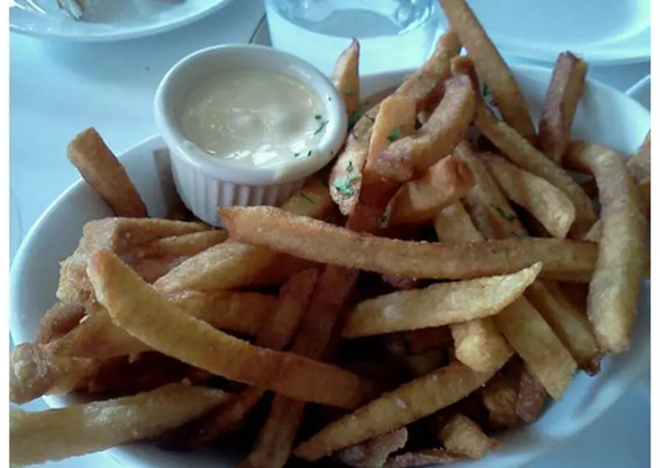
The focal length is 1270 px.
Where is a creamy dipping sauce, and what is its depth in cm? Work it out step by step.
Position in the image: (254, 118)
Endpoints: (184, 113), (327, 122)
Size in the image = √((327 - 184)² + (122 - 113)²) = 143 px
True size ≈ 5.0 cm
Distance = focal length · true size / size in the image = 1270 · 5.0 / 143 = 44.4 cm
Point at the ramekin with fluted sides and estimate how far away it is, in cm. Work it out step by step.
Position in the image: (230, 174)
Endpoints: (172, 162), (334, 88)
Size in the image = √((334 - 172)² + (162 - 88)²) = 178 px
True size ≈ 6.1 cm
Distance = focal length · true size / size in the image = 1270 · 6.1 / 178 = 43.5 cm
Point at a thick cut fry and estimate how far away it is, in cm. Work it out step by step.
Position in the image: (406, 251)
Endpoints: (230, 230), (591, 267)
Size in the image = √((591 - 230)² + (267 - 230)²) = 363 px
True size ≈ 10.7 cm
Distance = focal length · true size / size in the image = 1270 · 10.7 / 363 = 37.4 cm
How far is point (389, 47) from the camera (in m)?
0.543
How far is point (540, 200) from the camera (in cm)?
41.2
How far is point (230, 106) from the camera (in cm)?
44.9
